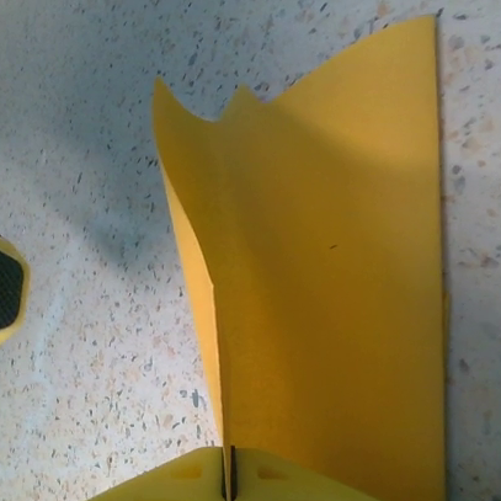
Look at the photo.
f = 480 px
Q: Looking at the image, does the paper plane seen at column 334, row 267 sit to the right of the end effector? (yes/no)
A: Yes
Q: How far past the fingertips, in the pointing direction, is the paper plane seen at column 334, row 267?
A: 3.3 cm
